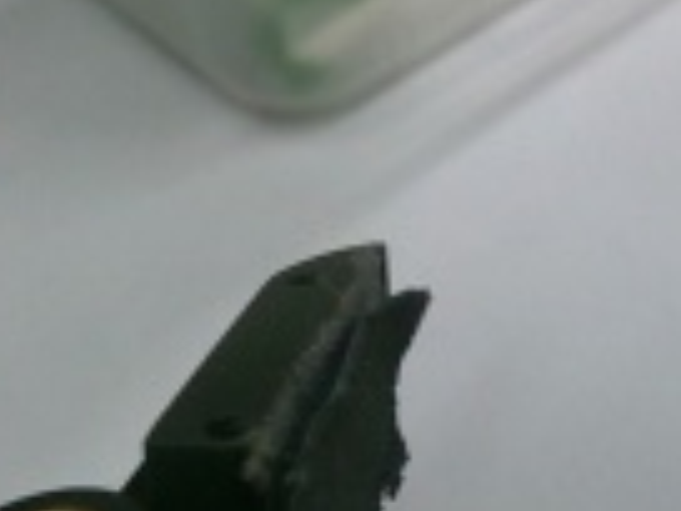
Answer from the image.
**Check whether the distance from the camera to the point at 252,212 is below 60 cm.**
yes

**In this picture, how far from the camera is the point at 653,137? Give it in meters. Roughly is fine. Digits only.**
0.23

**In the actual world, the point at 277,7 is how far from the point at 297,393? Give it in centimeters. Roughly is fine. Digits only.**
16

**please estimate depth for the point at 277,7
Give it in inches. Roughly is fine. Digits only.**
9

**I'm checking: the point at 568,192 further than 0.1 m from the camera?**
yes

